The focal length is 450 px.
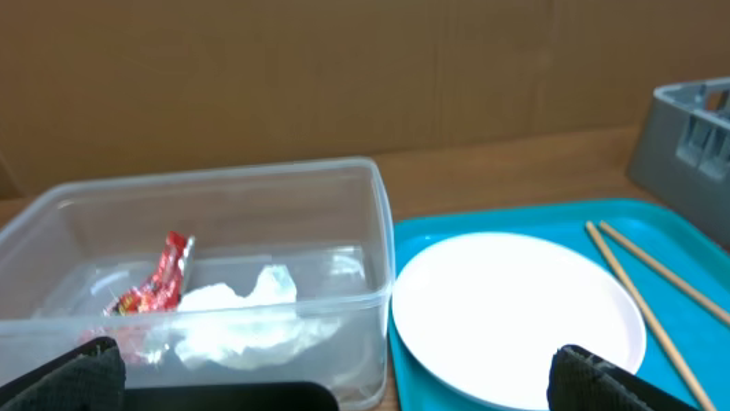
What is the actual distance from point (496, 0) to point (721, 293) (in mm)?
401

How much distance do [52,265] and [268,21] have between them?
0.37 meters

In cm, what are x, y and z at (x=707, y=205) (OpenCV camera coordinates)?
(34.1, 0.0, 46.2)

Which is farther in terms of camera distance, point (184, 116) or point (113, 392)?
point (184, 116)

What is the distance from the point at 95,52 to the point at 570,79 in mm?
642

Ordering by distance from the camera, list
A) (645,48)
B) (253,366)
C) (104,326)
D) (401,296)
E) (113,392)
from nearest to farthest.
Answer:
(113,392), (104,326), (253,366), (401,296), (645,48)

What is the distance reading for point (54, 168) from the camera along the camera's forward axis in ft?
2.10

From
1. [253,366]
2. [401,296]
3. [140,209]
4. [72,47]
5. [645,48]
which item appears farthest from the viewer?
[645,48]

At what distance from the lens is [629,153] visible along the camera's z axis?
613mm

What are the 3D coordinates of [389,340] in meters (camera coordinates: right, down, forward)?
(0.019, 0.109, 0.363)

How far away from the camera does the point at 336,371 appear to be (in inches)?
11.86

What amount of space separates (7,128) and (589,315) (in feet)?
2.48

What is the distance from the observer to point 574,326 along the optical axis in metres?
0.36

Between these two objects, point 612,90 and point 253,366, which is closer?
point 253,366

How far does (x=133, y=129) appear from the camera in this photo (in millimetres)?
614

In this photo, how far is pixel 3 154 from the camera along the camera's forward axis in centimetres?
62.6

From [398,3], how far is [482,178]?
0.797ft

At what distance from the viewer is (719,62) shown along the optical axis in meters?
0.65

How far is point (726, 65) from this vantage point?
0.66m

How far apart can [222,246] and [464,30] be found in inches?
15.98

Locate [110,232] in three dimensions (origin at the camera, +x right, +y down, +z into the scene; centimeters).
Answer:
(-25.6, 2.8, 43.2)

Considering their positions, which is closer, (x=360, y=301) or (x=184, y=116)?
(x=360, y=301)

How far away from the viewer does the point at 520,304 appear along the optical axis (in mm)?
385
